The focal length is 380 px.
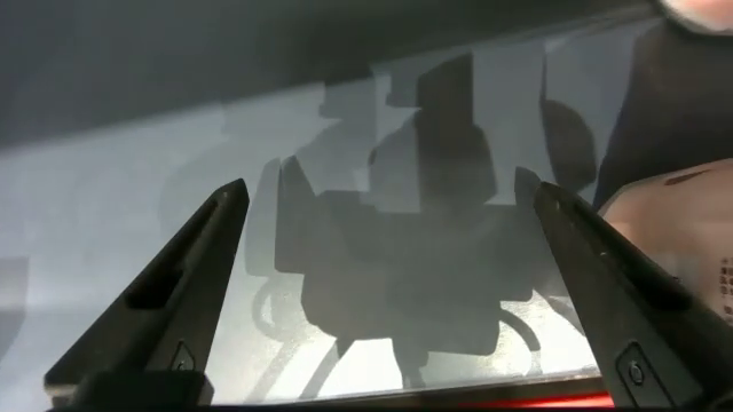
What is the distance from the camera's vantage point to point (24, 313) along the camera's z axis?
0.170 m

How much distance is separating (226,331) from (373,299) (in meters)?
0.063

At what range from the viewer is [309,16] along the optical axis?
0.519 ft

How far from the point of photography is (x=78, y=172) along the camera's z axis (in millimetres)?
170

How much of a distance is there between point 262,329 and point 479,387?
90 millimetres

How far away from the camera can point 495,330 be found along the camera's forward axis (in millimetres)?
144

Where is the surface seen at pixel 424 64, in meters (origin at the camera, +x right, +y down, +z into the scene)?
(0.023, -0.060, 0.152)

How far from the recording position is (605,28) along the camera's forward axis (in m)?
0.144

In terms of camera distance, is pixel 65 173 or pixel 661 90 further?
pixel 65 173

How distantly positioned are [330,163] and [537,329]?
0.104m

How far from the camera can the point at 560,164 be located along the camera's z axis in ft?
0.473

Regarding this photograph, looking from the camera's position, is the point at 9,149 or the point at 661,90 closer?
the point at 661,90

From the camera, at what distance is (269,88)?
16.0 centimetres

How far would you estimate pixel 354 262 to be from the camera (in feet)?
0.498

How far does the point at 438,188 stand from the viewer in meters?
0.149

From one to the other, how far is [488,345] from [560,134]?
0.086 metres

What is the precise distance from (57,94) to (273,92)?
0.106 meters

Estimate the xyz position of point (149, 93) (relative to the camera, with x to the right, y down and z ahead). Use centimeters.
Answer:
(-9.8, -5.4, 16.7)

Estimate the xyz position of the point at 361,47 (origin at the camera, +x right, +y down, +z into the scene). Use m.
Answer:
(-0.003, -0.069, 0.155)

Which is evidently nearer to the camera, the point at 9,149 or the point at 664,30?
the point at 664,30

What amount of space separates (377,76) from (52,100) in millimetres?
153
